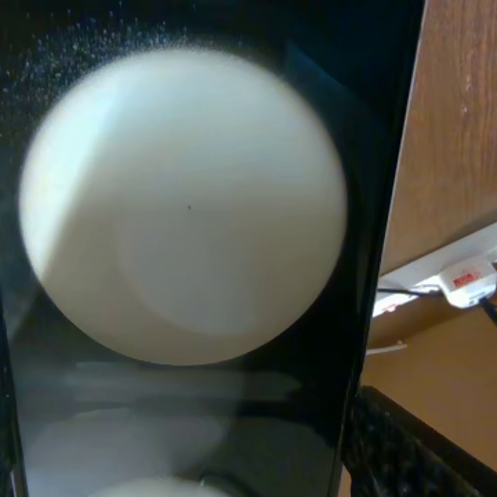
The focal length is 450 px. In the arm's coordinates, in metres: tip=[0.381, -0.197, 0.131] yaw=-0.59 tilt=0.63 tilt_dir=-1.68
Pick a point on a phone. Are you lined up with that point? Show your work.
Phone: pixel (228, 425)
Spot straight below the gripper: (182, 407)
Gap right in the picture: about 0.008 m
Gap up in the picture: about 0.002 m
Picture right, in the arm's axes = (cos(yaw), sin(yaw)) = (cos(-0.59), sin(-0.59)) = (0.831, -0.556)
Picture up, in the arm's axes = (-sin(yaw), cos(yaw)) = (0.556, 0.831)
Move = gap right * picture right + gap up * picture up = 0.008 * (0.831, -0.556) + 0.002 * (0.556, 0.831) = (0.008, -0.003) m
Goal = tip + move = (0.381, -0.197) + (0.008, -0.003) = (0.389, -0.200) m
Distance to move = sqrt(0.008^2 + (-0.003)^2) = 0.009 m
Lined up (within 0.02 m)? 0.009 < 0.02, so yes
